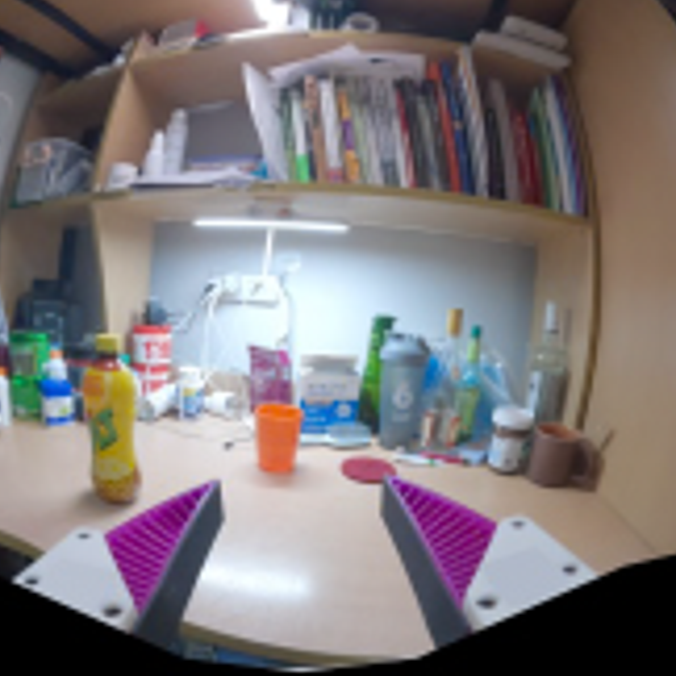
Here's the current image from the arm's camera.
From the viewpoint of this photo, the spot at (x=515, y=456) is 0.565 metres away.
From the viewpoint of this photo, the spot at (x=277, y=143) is 0.627 metres away.
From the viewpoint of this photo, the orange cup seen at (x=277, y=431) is 0.524 metres away.
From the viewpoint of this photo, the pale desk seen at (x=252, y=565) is 0.308 metres away.
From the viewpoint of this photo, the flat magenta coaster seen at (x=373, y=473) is 0.557 metres away.
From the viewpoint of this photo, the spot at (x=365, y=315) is 0.982 metres away.
